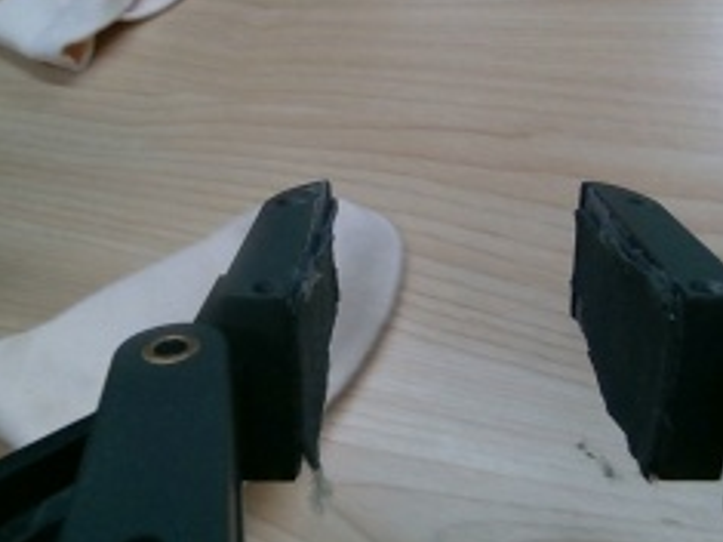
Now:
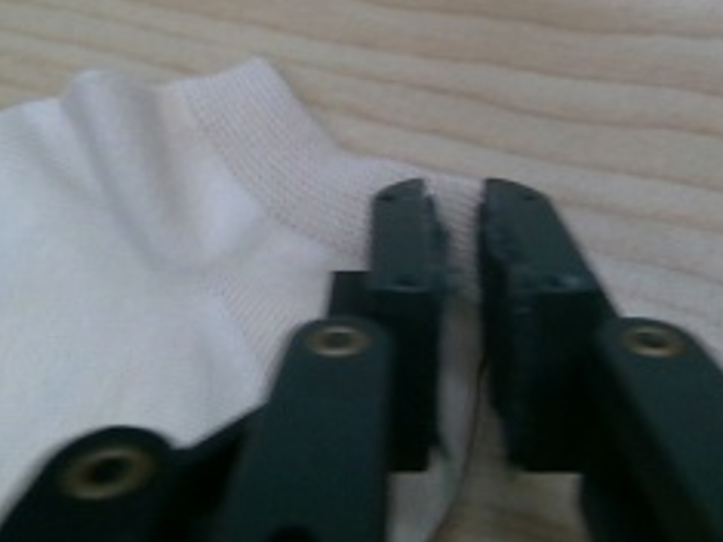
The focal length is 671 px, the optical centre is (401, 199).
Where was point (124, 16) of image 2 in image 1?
[438, 194]
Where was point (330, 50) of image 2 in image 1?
hidden
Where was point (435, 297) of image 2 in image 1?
on the gripper
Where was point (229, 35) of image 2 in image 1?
[522, 210]
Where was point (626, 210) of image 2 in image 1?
out of view
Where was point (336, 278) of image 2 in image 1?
on the gripper
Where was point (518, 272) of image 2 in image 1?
on the gripper
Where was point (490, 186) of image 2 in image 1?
on the gripper
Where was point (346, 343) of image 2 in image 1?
on the gripper
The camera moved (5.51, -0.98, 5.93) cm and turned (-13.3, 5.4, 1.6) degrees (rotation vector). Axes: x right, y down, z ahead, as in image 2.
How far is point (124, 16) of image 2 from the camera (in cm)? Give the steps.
Match in image 1: (438, 194)
Lens distortion: small
With the camera's turn undone = (438, 194) rotated by (13.3, -5.4, -1.6) degrees = (372, 35)
Shift in x = 372 - 124 = 248 px
Pixels from centre = 372 - 401 = -29 px
Depth = (focal length * move right - pixels from centre * move ahead) / shift = (671 * 5.51 - (-29) * 5.93) / 248 = (3697.21 - (-171.97)) / 248 = 3869.18 / 248 = 15.6 cm
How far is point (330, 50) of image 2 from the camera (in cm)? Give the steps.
Match in image 1: hidden, so can't triangulate
Depth by eye: about 14.0 cm
